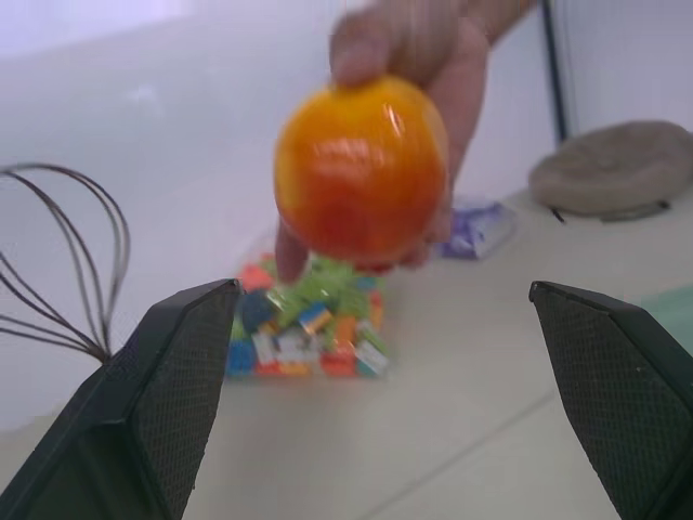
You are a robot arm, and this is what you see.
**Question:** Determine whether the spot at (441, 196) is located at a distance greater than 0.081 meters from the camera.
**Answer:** yes

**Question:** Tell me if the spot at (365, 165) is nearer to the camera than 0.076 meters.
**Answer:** no

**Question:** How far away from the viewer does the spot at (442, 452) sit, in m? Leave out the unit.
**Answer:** 0.324

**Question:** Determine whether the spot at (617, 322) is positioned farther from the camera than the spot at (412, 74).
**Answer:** no

